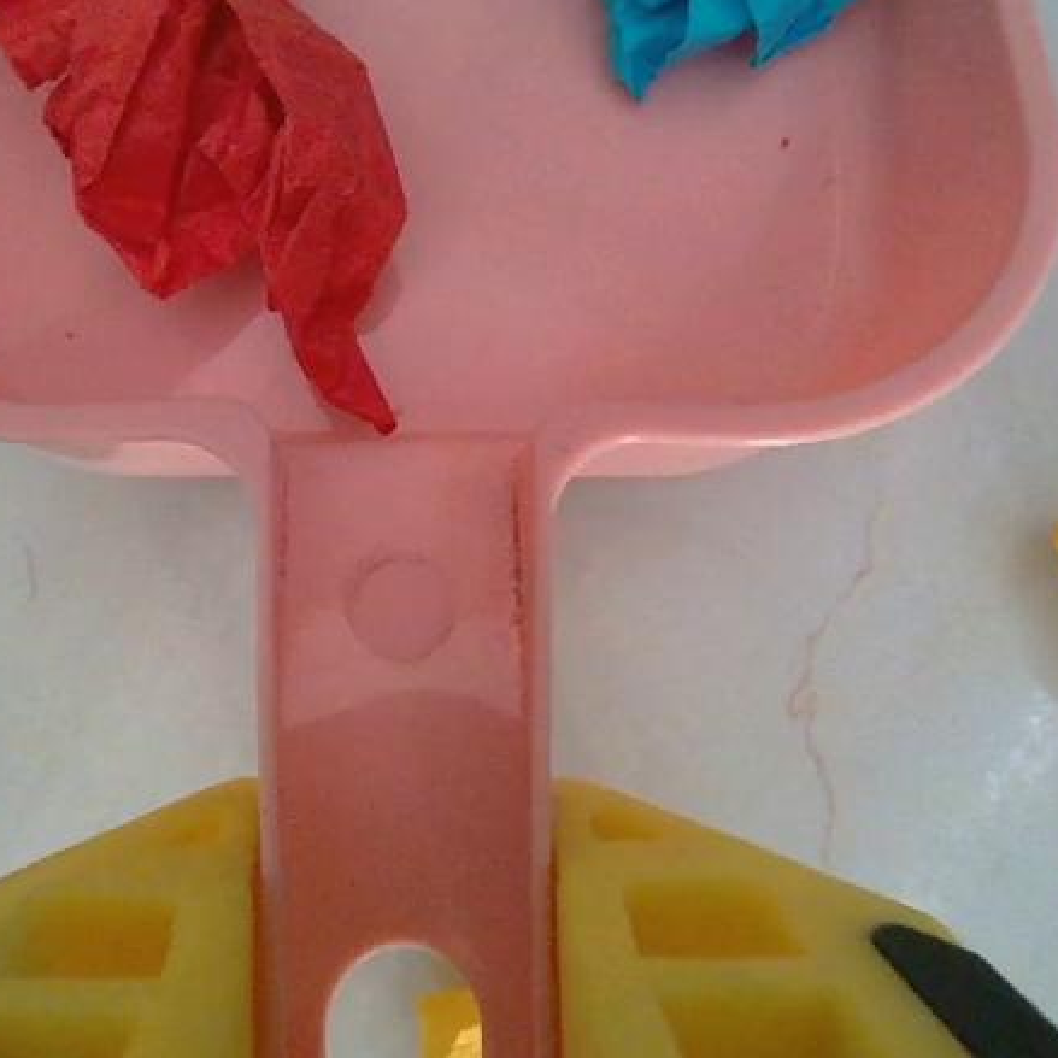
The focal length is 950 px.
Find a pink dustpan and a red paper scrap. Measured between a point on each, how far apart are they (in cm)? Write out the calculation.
Pink dustpan: at (755, 218), depth ≈ 12.7 cm
Red paper scrap: at (191, 109), depth ≈ 11.2 cm
Offset in the image plane ≈ 7.3 cm
Depth offset = 12.7 - 11.2 = 1.5 cm
Distance = sqrt(offset in the image plane^2 + depth offset^2) = sqrt(7.3^2 + 1.5^2) = 7.5 cm
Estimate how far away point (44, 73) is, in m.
0.11
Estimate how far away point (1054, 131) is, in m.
0.10
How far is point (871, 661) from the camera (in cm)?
12.9
